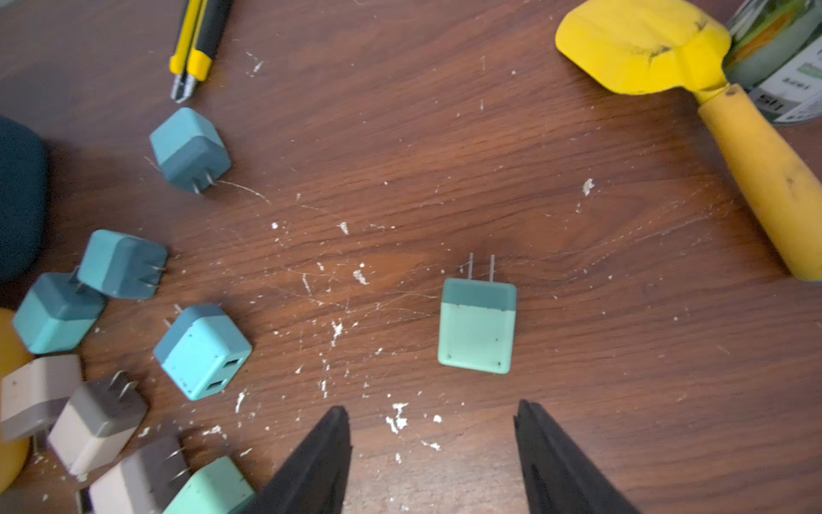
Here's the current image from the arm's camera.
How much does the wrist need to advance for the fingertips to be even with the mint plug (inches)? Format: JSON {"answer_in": 2.7}
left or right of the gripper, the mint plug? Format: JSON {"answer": "right"}
